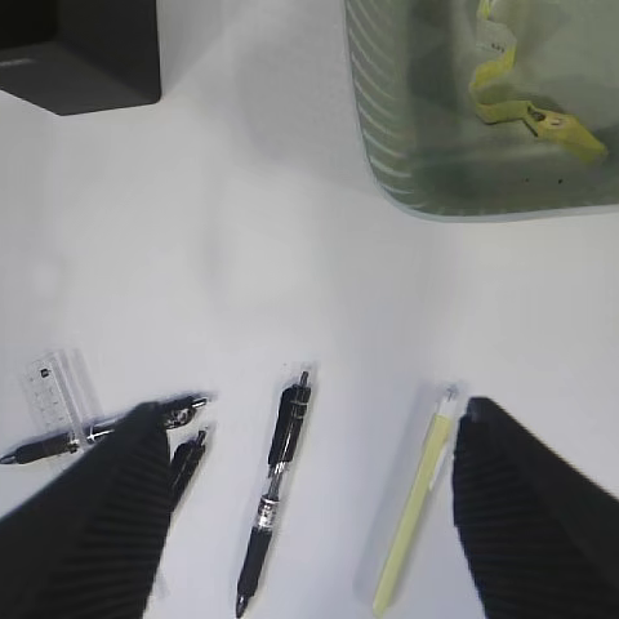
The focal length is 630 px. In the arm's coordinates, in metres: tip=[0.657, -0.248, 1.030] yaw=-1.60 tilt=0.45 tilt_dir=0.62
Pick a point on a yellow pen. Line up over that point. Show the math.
Yellow pen: at (435, 448)
Where the gripper would land: (419, 299)
Gap right in the image: about 0.010 m
Gap up in the image: about -0.077 m
Image right, in the arm's axes = (cos(yaw), sin(yaw)) = (cos(-1.60), sin(-1.60)) = (-0.029, -1.000)
Image up, in the arm's axes = (-sin(yaw), cos(yaw)) = (1.000, -0.029)
Move = gap right * image right + gap up * image up = 0.010 * (-0.029, -1.000) + (-0.077) * (1.000, -0.029) = (-0.077, -0.008) m
New position = tip + move = (0.657, -0.248) + (-0.077, -0.008) = (0.580, -0.256) m
Distance to move = sqrt((-0.077)^2 + (-0.008)^2) = 0.077 m
Lined up before moving (within 0.02 m)? 0.077 >= 0.02, so no
